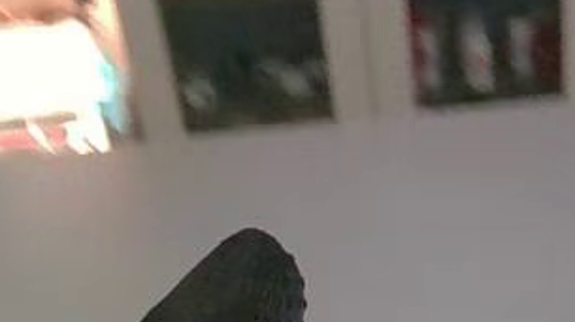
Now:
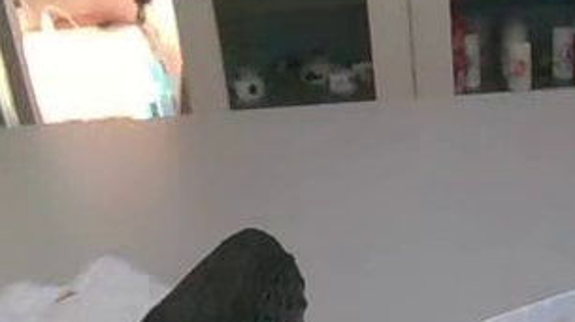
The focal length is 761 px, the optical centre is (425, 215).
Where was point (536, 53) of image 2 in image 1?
[494, 46]
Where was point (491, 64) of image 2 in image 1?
[449, 60]
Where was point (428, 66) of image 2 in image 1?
[385, 65]
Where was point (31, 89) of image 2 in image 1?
out of view
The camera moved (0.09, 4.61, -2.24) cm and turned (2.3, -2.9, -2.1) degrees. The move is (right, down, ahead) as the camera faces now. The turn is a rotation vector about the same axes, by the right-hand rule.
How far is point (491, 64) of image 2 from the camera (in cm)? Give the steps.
Match in image 1: (449, 60)
Lens distortion: small
Corrected for the turn = (449, 60) rotated by (-2.3, 2.9, 2.1) degrees = (492, 93)
Shift in y = 93 − 64 = 29 px
Pixels from centre = 93 − 215 = -122 px
Depth = (focal length × move down − pixels from centre × move ahead) ÷ shift = (761 × 4.61 − (-122) × (-2.24)) ÷ 29 = (3508.21 − 273.28) ÷ 29 = 3234.93 ÷ 29 = 111.5 cm
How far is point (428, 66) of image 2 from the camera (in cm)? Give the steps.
Match in image 1: (385, 65)
Lens distortion: small
Corrected for the turn = (385, 65) rotated by (-2.3, 2.9, 2.1) degrees = (429, 96)
Shift in y = 96 − 66 = 30 px
Pixels from centre = 96 − 215 = -119 px
Depth = (focal length × move down − pixels from centre × move ahead) ÷ shift = (761 × 4.61 − (-119) × (-2.24)) ÷ 30 = (3508.21 − 266.56) ÷ 30 = 3241.65 ÷ 30 = 108.1 cm
